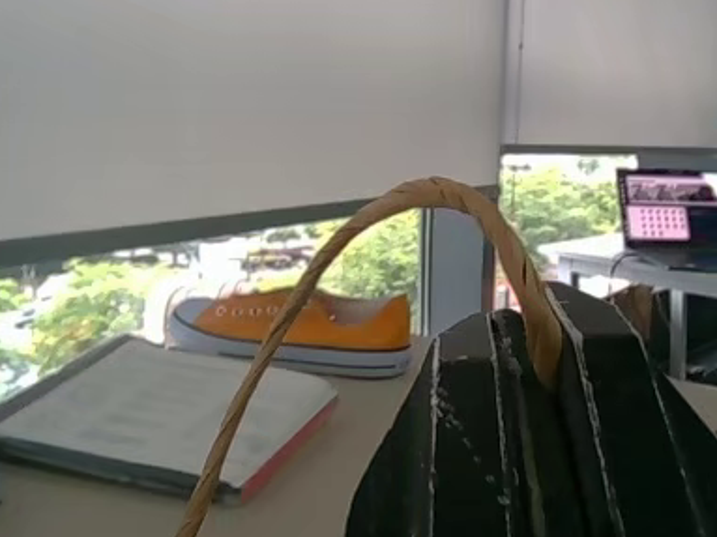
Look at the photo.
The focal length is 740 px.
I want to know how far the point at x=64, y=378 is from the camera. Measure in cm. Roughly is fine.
68 cm
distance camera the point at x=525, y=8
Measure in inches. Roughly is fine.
49 in
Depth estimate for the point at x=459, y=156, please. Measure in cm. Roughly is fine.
119 cm
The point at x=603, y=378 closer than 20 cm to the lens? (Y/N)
Y
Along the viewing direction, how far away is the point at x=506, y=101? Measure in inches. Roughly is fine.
49 in
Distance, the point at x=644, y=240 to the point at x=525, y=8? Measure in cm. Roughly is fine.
51 cm
